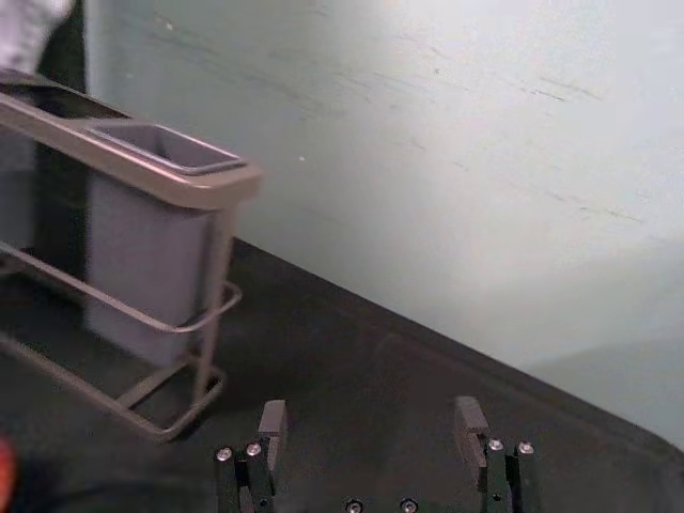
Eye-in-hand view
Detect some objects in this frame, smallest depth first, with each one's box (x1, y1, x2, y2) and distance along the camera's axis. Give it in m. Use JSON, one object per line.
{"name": "brown metal rack", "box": [0, 71, 261, 441], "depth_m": 0.185}
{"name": "gray plastic bin", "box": [86, 122, 242, 366], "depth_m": 0.212}

